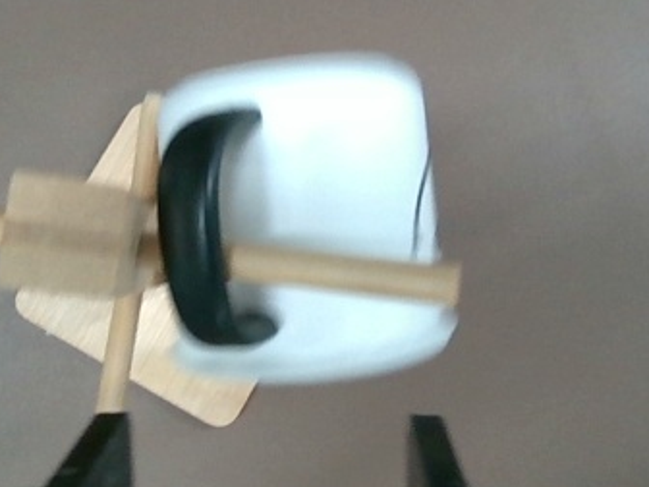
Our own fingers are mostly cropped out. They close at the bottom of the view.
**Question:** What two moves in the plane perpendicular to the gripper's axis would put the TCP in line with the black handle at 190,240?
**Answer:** Left: 1.8 cm / up: 5.1 cm.

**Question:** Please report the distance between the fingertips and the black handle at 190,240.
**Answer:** Roughly 5.4 cm.

